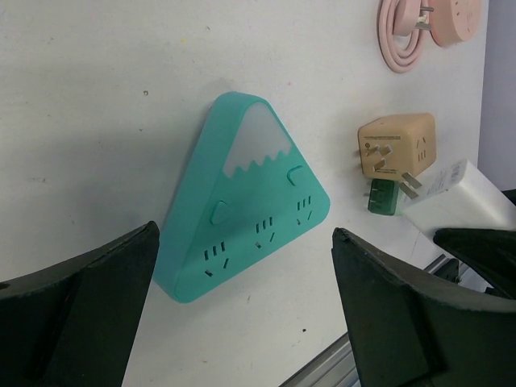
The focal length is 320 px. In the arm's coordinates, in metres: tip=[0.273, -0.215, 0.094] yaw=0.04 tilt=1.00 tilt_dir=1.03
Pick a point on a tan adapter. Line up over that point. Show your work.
Tan adapter: pixel (397, 144)
Going straight down, the gripper lands at: (193, 218)
Offset right in the image ≈ 0.211 m
Offset up in the image ≈ 0.053 m
Image right, in the arm's axes = (cos(yaw), sin(yaw)) = (cos(0.04), sin(0.04)) = (0.999, 0.040)
Image up, in the arm's axes = (-sin(yaw), cos(yaw)) = (-0.040, 0.999)
Move = offset right × image right + offset up × image up = 0.211 × (0.999, 0.040) + 0.053 × (-0.040, 0.999) = (0.209, 0.061) m
New position = tip + move = (0.273, -0.215) + (0.209, 0.061) = (0.482, -0.154) m
Length of the move = √(0.209² + 0.061²) = 0.218 m
Lined up to begin with (within 0.02 m)? 0.218 ≥ 0.02, so no
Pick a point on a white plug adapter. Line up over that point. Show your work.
White plug adapter: pixel (455, 197)
Going straight down, the gripper lands at: (193, 218)
Offset right in the image ≈ 0.142 m
Offset up in the image ≈ 0.012 m
Image right, in the arm's axes = (cos(yaw), sin(yaw)) = (cos(0.04), sin(0.04)) = (0.999, 0.040)
Image up, in the arm's axes = (-sin(yaw), cos(yaw)) = (-0.040, 0.999)
Move = offset right × image right + offset up × image up = 0.142 × (0.999, 0.040) + 0.012 × (-0.040, 0.999) = (0.141, 0.018) m
New position = tip + move = (0.273, -0.215) + (0.141, 0.018) = (0.414, -0.197) m
Length of the move = √(0.141² + 0.018²) = 0.142 m
Lined up to begin with (within 0.02 m)? 0.142 ≥ 0.02, so no
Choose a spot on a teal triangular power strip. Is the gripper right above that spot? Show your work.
Teal triangular power strip: pixel (250, 195)
Going straight down, the gripper lands at: (193, 218)
Offset right in the image ≈ 0.037 m
Offset up in the image ≈ 0.013 m
Image right, in the arm's axes = (cos(yaw), sin(yaw)) = (cos(0.04), sin(0.04)) = (0.999, 0.040)
Image up, in the arm's axes = (-sin(yaw), cos(yaw)) = (-0.040, 0.999)
Move = offset right × image right + offset up × image up = 0.037 × (0.999, 0.040) + 0.013 × (-0.040, 0.999) = (0.036, 0.014) m
New position = tip + move = (0.273, -0.215) + (0.036, 0.014) = (0.309, -0.201) m
Length of the move = √(0.036² + 0.014²) = 0.039 m
Lined up (within 0.02 m)? 0.039 ≥ 0.02, so no
